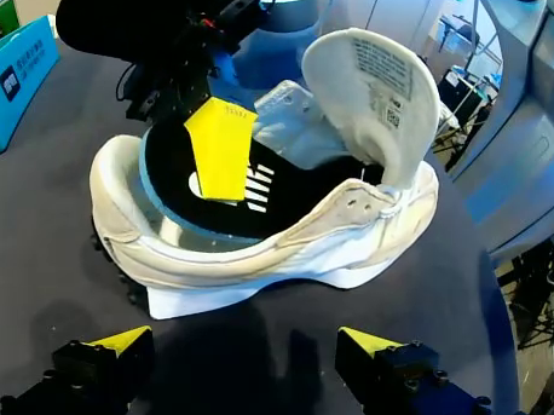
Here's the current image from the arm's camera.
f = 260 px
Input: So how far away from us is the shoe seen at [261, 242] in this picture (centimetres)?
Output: 11.4 centimetres
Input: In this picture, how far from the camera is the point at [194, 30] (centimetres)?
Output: 10.6 centimetres
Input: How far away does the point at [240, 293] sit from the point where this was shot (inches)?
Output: 6.7 inches
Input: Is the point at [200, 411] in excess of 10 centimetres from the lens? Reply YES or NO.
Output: YES
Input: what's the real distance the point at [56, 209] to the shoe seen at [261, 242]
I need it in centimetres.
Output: 22.4 centimetres
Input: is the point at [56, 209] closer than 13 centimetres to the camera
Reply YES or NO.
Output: NO
